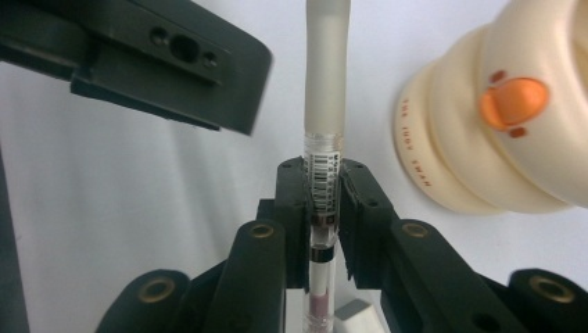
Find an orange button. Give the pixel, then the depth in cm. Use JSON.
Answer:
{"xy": [515, 100], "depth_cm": 10.7}

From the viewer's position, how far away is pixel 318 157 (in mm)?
81

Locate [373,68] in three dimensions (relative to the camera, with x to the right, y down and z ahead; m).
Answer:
(0.054, -0.065, 0.202)

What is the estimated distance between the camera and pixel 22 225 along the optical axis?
0.463ft

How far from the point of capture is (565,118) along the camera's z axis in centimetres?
10.2

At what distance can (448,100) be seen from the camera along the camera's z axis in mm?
142

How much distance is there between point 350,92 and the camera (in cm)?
19.4

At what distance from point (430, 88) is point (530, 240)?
136 mm

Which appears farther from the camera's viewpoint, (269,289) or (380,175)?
(380,175)

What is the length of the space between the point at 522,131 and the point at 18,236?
0.721 ft

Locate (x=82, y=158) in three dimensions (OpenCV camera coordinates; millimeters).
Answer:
(-107, -4, 152)

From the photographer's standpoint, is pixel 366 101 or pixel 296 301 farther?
pixel 366 101

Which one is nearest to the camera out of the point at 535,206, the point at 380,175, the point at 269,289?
the point at 269,289

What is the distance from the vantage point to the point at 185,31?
61 millimetres

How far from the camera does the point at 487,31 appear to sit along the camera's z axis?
13.3cm

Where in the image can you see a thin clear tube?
(323, 104)

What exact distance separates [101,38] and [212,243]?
0.401 feet

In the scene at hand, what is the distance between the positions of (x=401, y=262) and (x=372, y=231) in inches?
0.44

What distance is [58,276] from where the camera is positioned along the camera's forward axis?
141mm
